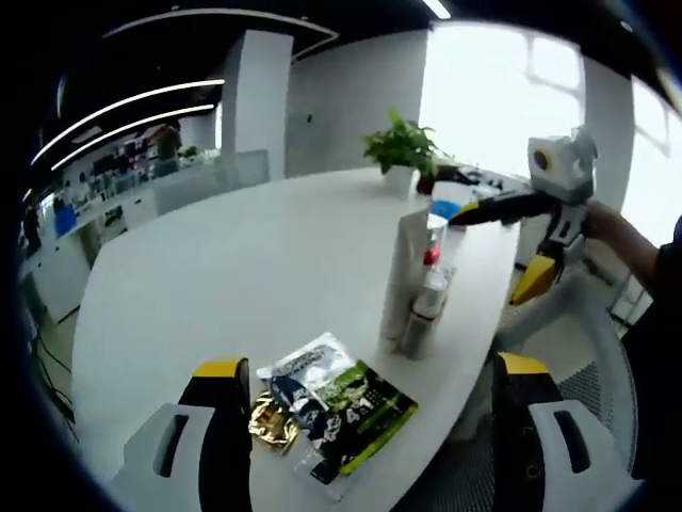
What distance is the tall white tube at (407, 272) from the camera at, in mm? It's about 209 millimetres away.
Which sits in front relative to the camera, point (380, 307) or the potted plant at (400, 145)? Point (380, 307) is closer to the camera.
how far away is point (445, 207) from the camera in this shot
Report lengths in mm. Around 655 millimetres.
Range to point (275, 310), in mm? It's 330 millimetres away.
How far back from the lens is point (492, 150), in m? 1.717 metres.
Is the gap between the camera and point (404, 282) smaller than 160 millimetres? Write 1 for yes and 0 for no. 0
